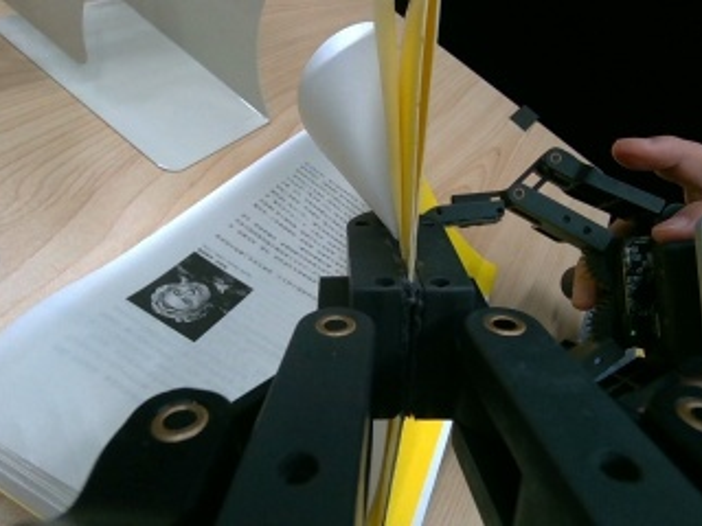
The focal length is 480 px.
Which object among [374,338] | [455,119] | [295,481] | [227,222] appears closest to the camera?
[295,481]

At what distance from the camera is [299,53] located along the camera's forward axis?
36.8 centimetres

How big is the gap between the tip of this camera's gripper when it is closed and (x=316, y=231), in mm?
166

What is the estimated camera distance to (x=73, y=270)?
20.1cm

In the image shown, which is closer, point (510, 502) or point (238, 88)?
point (510, 502)

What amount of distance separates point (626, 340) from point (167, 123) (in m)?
0.26

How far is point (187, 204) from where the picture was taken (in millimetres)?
245

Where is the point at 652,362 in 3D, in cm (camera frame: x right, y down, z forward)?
(12.9, 4.3, 20.0)

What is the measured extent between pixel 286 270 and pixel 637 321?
0.16 metres

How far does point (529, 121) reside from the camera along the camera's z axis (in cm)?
46.7

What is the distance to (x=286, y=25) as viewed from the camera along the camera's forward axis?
0.38 m

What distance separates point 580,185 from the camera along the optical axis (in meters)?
0.20

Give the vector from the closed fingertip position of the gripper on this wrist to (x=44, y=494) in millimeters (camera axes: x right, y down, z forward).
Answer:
(-107, 80, 49)

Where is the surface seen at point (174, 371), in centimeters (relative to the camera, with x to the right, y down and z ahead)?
(-7.2, 4.4, 19.5)

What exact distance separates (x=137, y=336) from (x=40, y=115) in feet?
0.43

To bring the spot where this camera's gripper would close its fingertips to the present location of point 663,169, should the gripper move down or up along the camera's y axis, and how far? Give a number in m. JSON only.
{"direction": "up", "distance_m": 0.039}

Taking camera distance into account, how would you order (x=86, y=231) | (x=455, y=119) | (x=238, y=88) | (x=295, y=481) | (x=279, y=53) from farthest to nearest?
(x=455, y=119), (x=279, y=53), (x=238, y=88), (x=86, y=231), (x=295, y=481)

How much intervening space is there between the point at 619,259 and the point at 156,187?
0.726 feet

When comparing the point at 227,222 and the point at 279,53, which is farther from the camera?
the point at 279,53

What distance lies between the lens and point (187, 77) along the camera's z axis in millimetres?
297

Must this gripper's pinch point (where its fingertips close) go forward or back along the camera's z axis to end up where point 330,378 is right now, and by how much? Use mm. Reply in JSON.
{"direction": "back", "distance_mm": 43}

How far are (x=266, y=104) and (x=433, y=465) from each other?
24.1 cm

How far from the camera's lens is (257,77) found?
0.29 metres

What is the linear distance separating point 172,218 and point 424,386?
7.31 inches

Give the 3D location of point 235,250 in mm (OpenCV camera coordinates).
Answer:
(-58, -6, 240)

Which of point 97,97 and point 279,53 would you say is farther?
point 279,53

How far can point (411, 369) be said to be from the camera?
88mm
